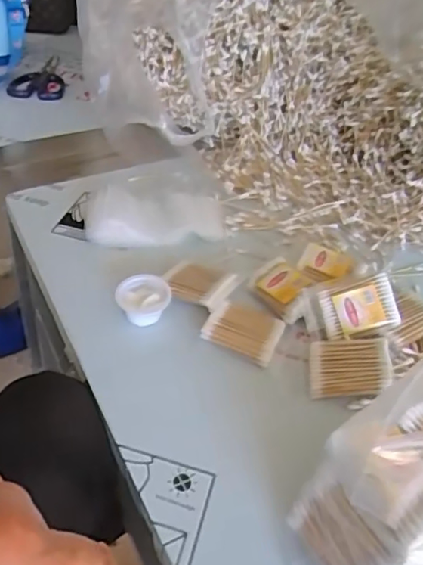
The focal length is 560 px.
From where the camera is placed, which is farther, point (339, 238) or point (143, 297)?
point (339, 238)

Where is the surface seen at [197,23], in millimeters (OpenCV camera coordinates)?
(-19, -347, 719)

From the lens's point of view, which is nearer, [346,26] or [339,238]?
[339,238]

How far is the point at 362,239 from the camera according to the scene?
687 mm

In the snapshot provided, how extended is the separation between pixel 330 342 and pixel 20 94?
0.661 m

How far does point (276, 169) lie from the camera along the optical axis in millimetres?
772

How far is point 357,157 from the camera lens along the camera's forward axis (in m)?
0.764

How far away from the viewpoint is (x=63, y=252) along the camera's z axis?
644 mm

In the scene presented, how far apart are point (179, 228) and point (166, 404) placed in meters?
0.208

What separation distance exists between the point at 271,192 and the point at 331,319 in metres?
0.236

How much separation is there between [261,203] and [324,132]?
0.180 m

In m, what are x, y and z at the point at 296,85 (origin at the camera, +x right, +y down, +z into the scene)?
(0.125, -0.289, 0.793)

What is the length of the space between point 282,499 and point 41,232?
0.403m

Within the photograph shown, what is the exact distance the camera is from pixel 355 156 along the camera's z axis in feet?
2.492

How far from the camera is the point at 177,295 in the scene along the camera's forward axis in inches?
22.57

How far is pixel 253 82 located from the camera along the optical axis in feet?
2.497

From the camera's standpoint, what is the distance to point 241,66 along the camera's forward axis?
2.519 ft

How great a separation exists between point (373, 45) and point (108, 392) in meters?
0.619

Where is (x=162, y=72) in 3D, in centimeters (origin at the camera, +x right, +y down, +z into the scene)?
(-7.0, -29.6, 76.5)

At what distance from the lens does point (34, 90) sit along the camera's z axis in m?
0.906

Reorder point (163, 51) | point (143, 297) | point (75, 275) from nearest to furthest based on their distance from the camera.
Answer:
point (143, 297), point (75, 275), point (163, 51)

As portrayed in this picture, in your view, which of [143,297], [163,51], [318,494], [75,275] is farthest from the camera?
[163,51]

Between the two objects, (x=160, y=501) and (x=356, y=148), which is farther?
(x=356, y=148)
